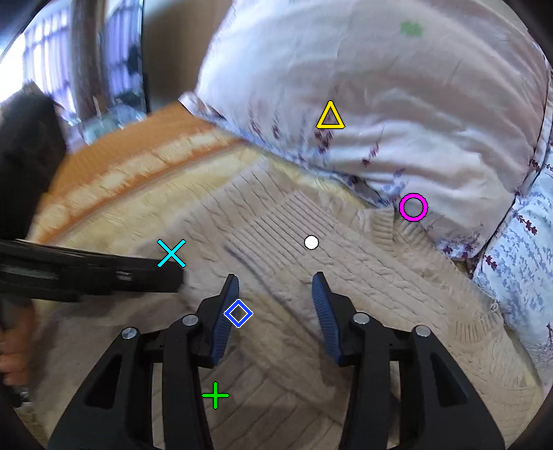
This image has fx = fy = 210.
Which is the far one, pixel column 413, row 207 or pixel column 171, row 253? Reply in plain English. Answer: Pixel column 413, row 207 sits farther back.
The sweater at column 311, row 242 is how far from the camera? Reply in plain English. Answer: It's 15.9 centimeters away.
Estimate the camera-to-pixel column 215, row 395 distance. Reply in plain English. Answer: Roughly 9.3 centimeters.
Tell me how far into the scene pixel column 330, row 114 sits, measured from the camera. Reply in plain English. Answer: I'd estimate 19.6 centimeters.
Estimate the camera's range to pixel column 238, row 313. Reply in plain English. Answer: Approximately 12.6 centimeters.
